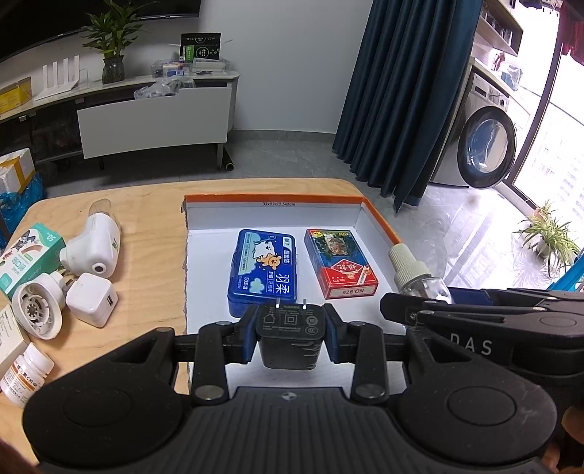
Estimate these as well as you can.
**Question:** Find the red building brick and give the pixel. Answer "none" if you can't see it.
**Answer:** none

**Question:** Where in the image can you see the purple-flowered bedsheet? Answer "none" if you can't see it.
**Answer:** none

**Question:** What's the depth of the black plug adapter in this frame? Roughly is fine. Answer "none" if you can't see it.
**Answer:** Approx. 12 cm.

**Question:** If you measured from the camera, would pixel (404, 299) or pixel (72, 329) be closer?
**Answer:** Pixel (404, 299).

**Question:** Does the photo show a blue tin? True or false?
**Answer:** True.

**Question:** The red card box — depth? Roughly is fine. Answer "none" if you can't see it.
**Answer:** Approx. 29 cm.

